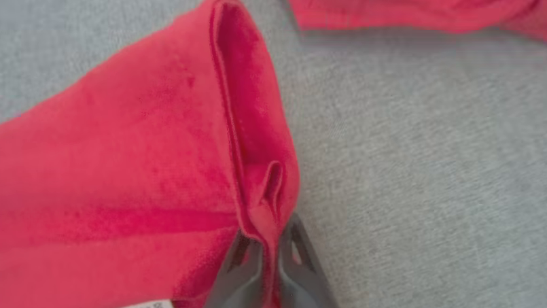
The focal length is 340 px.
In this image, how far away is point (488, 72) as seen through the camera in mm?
147

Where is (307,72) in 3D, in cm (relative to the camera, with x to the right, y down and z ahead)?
(1.5, -3.4, 15.2)

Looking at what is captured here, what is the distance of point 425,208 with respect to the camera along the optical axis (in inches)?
5.01

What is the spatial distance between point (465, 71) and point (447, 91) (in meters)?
0.013

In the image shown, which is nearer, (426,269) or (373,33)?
(426,269)

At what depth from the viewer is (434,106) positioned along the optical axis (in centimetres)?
14.2

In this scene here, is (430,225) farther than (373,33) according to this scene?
No

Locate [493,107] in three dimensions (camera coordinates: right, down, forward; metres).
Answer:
(0.092, -0.019, 0.141)

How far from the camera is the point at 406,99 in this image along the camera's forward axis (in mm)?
144

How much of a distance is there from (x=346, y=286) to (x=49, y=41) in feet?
0.595

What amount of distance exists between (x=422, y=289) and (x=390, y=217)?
0.030 m

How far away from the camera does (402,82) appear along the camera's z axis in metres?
0.147

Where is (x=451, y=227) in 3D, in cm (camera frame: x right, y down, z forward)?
(6.9, 2.8, 12.4)

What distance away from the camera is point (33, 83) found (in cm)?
16.5

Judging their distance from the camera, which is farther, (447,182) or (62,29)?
(62,29)

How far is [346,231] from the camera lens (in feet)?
0.414

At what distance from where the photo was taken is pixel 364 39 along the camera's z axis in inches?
6.17

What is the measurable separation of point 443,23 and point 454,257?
0.286 ft

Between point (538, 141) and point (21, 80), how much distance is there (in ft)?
0.762

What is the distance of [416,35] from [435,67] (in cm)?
1.7

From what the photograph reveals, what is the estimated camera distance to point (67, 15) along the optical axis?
0.593 ft
